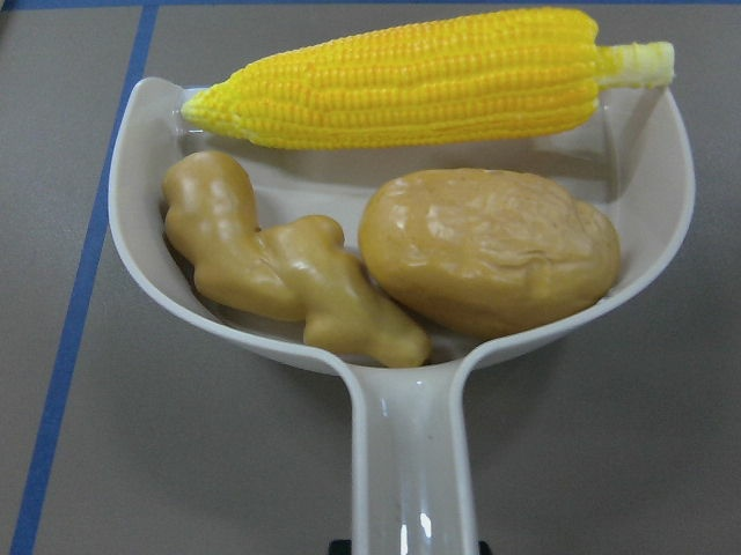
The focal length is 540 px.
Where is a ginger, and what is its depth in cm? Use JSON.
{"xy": [292, 272], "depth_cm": 18.6}
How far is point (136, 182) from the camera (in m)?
0.20
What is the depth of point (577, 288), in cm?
16.9
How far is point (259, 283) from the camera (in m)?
0.19
